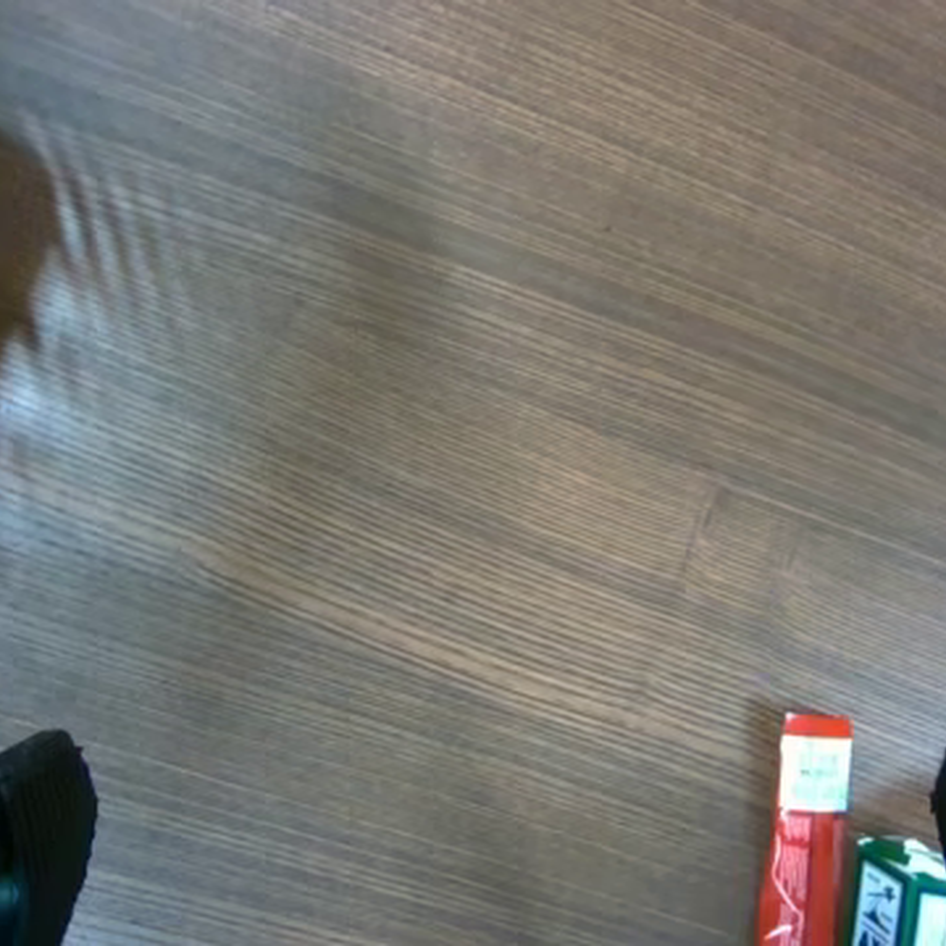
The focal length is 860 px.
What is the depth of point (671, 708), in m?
0.30
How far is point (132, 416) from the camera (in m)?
0.28
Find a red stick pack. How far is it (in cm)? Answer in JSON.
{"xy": [813, 792], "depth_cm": 30.4}
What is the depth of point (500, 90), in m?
0.32
